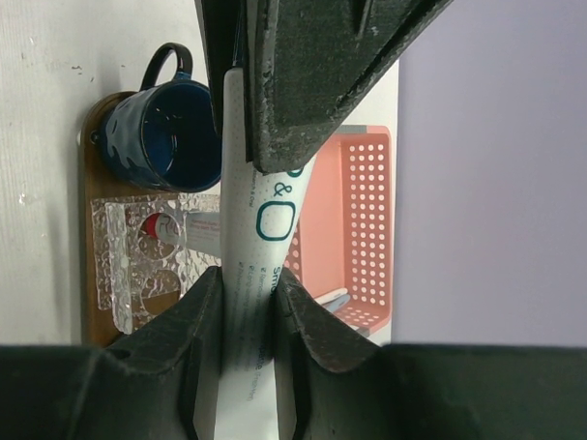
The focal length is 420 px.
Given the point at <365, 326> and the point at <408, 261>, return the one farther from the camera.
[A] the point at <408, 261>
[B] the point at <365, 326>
A

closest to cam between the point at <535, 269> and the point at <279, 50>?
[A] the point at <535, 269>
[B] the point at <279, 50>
B

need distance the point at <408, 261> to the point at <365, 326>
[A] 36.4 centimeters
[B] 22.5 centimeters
B

